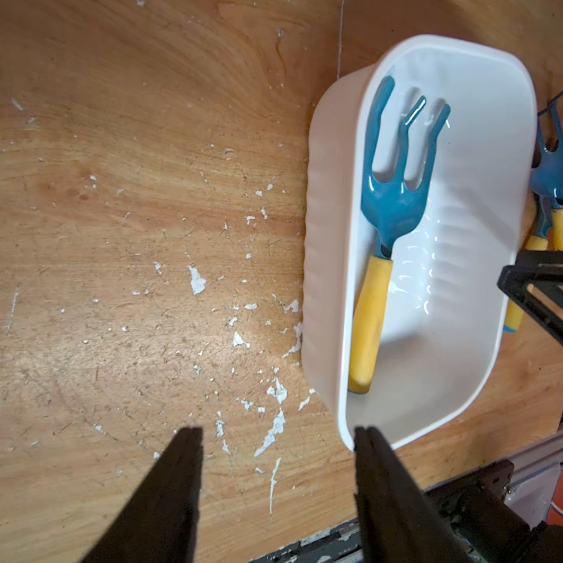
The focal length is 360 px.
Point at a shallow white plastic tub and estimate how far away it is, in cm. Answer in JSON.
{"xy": [446, 299], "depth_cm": 31.3}
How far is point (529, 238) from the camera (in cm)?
40.6
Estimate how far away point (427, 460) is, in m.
0.400
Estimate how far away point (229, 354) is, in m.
0.245
